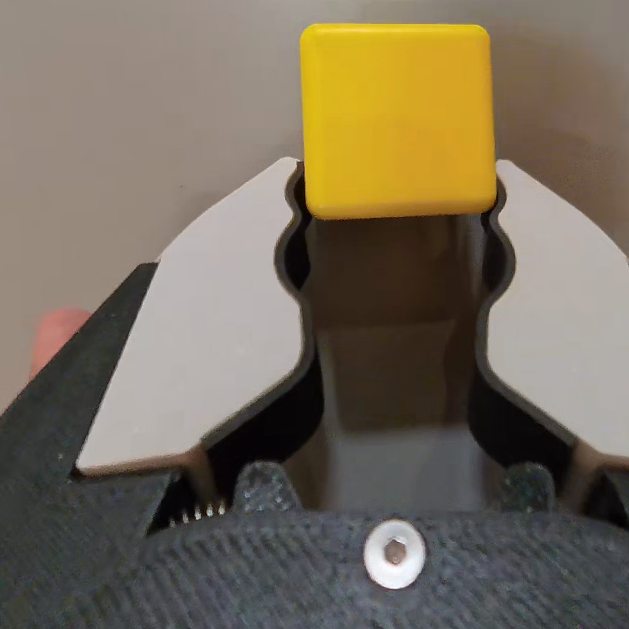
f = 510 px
What's the z-distance of point 151,325 from the camera? In inches, please. Return JSON.
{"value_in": 3.5}
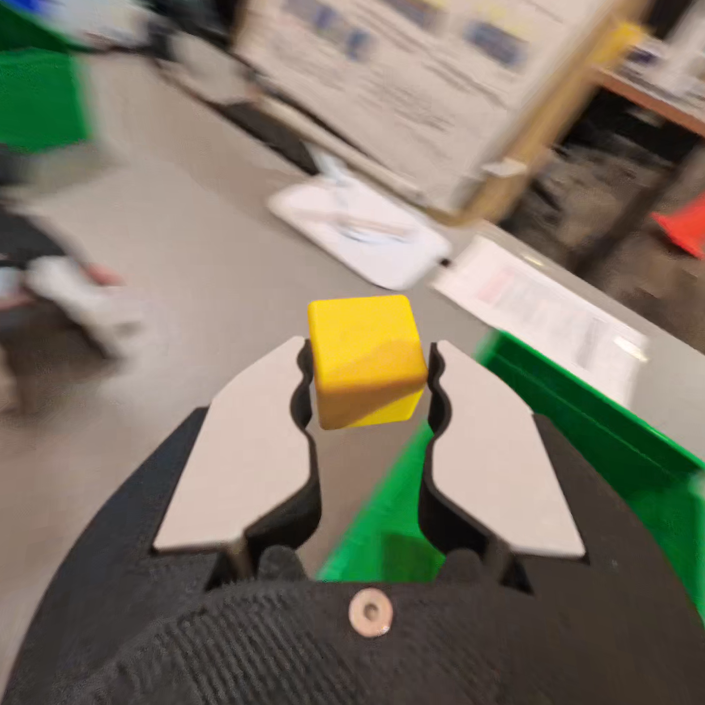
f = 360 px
What's the z-distance of point 468,316 from the camera? In inches, please. Return JSON.
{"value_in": 18.7}
